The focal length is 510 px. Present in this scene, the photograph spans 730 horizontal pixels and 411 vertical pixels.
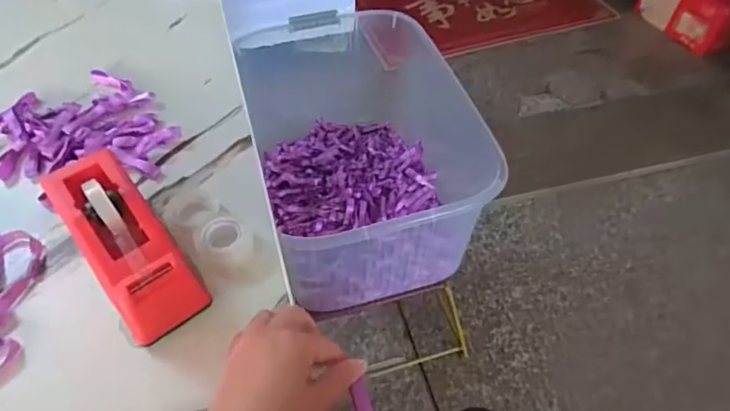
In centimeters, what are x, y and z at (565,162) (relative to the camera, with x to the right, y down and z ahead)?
(61.4, -13.1, 158.3)

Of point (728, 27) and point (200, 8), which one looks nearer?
point (200, 8)

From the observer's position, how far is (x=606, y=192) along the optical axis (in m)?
1.481

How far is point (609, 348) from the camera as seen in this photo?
3.848 ft

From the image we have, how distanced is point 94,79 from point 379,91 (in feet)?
2.101

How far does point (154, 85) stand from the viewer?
575 millimetres

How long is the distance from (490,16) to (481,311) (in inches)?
53.48

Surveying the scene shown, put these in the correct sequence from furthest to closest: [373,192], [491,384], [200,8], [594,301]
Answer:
1. [594,301]
2. [491,384]
3. [373,192]
4. [200,8]

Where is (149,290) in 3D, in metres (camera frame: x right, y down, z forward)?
(-0.149, 0.059, 0.348)

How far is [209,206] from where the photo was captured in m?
0.463

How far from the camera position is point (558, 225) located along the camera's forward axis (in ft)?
4.690

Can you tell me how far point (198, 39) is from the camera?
0.642 m

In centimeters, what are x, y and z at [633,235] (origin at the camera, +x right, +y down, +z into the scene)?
(72.3, 7.9, 140.2)

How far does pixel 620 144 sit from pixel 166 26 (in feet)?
4.215

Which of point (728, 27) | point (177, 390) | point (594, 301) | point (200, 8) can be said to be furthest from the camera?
point (728, 27)

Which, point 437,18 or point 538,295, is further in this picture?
point 437,18

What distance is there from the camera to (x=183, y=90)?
0.571 metres

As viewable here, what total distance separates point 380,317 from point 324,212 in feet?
1.427

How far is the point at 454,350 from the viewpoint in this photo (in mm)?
1145

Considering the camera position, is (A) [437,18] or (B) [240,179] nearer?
(B) [240,179]

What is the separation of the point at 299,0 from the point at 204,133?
4.266ft

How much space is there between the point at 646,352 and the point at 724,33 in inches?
53.12

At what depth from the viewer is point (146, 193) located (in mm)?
471
